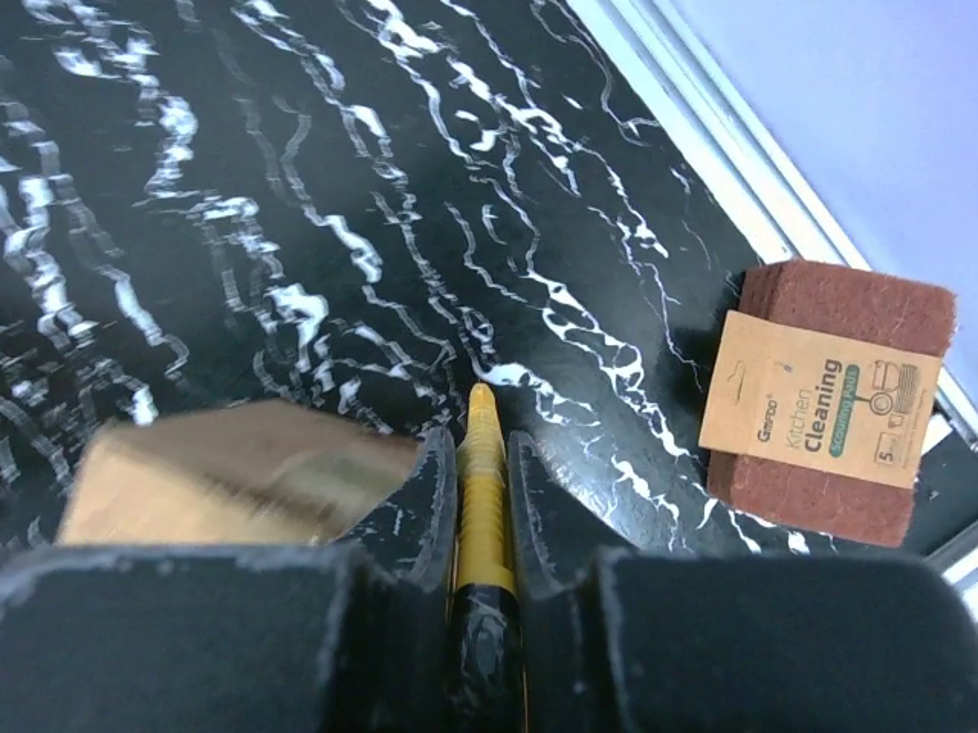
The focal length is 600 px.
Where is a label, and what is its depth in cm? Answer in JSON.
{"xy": [841, 405], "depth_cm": 33.1}
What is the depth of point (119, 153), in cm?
39.1
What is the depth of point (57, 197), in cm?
39.2
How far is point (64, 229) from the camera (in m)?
0.39
